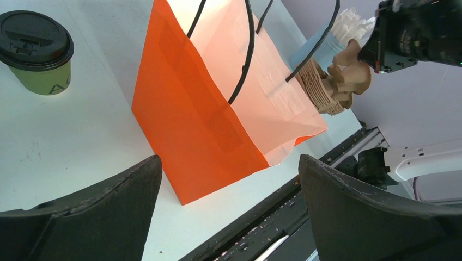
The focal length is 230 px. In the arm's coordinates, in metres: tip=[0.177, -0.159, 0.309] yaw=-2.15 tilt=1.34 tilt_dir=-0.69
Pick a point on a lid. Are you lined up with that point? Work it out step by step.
Lid: at (36, 40)
Going straight down, the gripper lands at: (152, 209)
Error right in the picture ≈ -0.192 m
Error up in the picture ≈ 0.190 m
Picture right, in the arm's axes = (cos(yaw), sin(yaw)) = (cos(-2.15), sin(-2.15)) = (-0.547, -0.837)
Picture up, in the arm's axes = (-sin(yaw), cos(yaw)) = (0.837, -0.547)
Move = error right · picture right + error up · picture up = -0.192 · (-0.547, -0.837) + 0.190 · (0.837, -0.547) = (0.264, 0.057) m
Goal = tip + move = (0.177, -0.159) + (0.264, 0.057) = (0.441, -0.102) m
Distance to move = √(0.264² + 0.057²) = 0.270 m
Lined up (within 0.02 m)? 0.270 ≥ 0.02, so no
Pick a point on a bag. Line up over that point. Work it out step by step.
Bag: at (217, 141)
Going straight down, the gripper lands at: (152, 209)
Error right in the picture ≈ 0.028 m
Error up in the picture ≈ 0.051 m
Picture right, in the arm's axes = (cos(yaw), sin(yaw)) = (cos(-2.15), sin(-2.15)) = (-0.547, -0.837)
Picture up, in the arm's axes = (-sin(yaw), cos(yaw)) = (0.837, -0.547)
Move = error right · picture right + error up · picture up = 0.028 · (-0.547, -0.837) + 0.051 · (0.837, -0.547) = (0.027, -0.051) m
Goal = tip + move = (0.177, -0.159) + (0.027, -0.051) = (0.204, -0.210) m
Distance to move = √(0.027² + (-0.051)²) = 0.058 m
Already lined up (within 0.02 m)? 0.058 ≥ 0.02, so no
